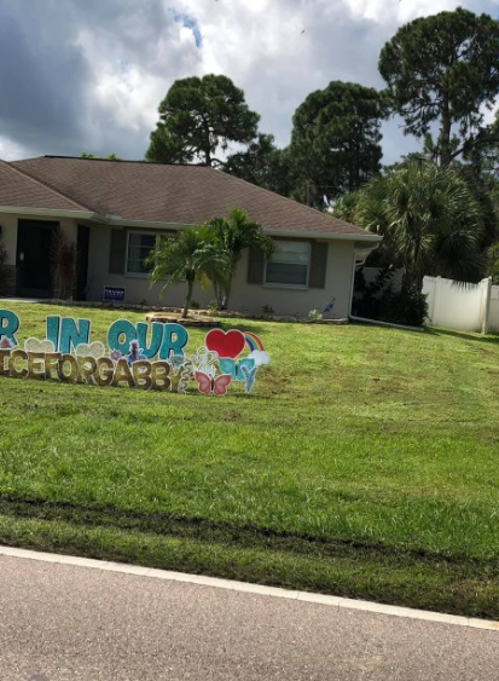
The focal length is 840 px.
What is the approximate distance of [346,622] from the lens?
4620 mm

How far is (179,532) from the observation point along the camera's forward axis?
19.6ft

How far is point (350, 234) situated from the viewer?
22.9 metres

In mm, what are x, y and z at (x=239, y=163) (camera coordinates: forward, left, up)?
(52688, 618, 10859)

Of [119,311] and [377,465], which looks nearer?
[377,465]

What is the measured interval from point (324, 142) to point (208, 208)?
28409 mm

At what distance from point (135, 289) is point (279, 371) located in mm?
11356

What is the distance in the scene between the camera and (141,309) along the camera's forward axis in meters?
21.8

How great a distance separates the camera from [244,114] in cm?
5084

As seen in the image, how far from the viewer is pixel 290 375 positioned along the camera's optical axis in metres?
13.2

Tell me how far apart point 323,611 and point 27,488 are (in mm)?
2972

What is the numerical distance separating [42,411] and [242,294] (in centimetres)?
1437

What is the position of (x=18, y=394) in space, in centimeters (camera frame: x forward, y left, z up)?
(1038, 289, -68)

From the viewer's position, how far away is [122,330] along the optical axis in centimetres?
1141

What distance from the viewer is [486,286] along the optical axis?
2552cm

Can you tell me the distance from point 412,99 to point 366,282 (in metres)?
23.3

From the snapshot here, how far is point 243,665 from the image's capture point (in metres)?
3.96

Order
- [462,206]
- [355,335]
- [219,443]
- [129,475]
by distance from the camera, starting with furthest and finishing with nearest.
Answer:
[462,206], [355,335], [219,443], [129,475]

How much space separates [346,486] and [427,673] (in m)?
3.23

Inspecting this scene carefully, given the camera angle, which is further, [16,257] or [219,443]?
[16,257]

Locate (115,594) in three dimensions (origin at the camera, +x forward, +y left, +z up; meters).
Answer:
(4.81, 0.79, -1.49)

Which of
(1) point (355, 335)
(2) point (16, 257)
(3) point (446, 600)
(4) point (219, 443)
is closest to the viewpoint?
(3) point (446, 600)

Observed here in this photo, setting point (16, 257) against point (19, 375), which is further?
point (16, 257)
